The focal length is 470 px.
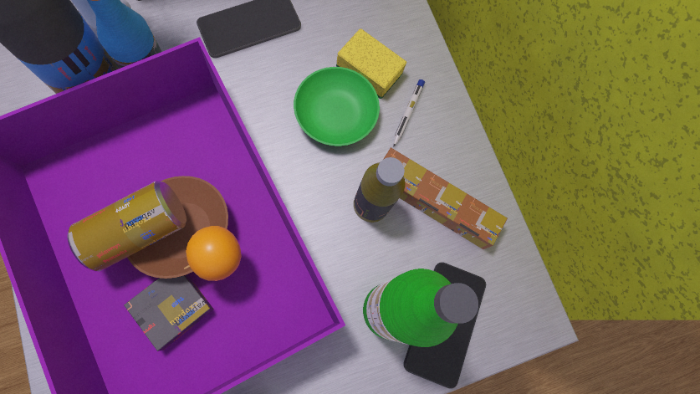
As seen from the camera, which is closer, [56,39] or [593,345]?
[56,39]

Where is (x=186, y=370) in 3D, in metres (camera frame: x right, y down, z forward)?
(-0.211, 0.223, 0.606)

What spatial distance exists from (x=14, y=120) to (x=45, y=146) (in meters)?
0.082

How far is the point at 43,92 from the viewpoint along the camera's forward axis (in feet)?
2.245

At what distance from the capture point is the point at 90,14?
2.118 feet

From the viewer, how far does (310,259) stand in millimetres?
539

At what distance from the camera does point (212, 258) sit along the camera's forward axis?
1.740ft

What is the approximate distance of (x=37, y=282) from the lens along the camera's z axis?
0.547 metres

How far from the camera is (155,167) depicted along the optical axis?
0.668 m

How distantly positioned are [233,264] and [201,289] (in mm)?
115

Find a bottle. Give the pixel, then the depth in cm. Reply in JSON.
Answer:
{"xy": [418, 308], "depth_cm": 42.2}

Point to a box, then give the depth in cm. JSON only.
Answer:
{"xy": [449, 204], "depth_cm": 65.6}

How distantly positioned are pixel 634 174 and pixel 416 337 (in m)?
0.393

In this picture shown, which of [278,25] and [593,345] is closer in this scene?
[278,25]

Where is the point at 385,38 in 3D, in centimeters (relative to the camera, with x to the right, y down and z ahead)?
(5.6, -25.4, 75.8)

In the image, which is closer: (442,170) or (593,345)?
(442,170)

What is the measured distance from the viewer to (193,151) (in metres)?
0.679

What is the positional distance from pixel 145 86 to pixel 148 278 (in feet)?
0.842

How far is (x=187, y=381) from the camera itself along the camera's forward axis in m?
0.602

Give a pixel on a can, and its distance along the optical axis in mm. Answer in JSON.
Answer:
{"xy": [126, 226], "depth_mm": 544}
